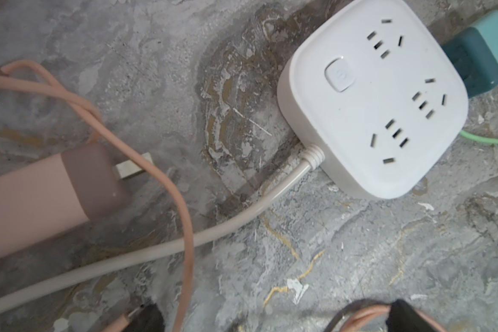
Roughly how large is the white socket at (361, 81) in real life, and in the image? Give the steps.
Real size ≈ 9.7 cm
Opposite edges: (319, 27), (429, 169)
Apparent size = √((429 - 319)² + (169 - 27)²) = 180 px
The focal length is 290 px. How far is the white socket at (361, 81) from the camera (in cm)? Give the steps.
Depth = focal length · real size / apparent size = 290 · 9.7 / 180 = 15.6 cm
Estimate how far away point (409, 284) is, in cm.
18.6
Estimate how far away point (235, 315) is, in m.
0.158
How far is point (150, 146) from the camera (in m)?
0.157
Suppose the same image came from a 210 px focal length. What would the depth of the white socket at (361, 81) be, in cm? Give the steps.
Depth = focal length · real size / apparent size = 210 · 9.7 / 180 = 11.3 cm
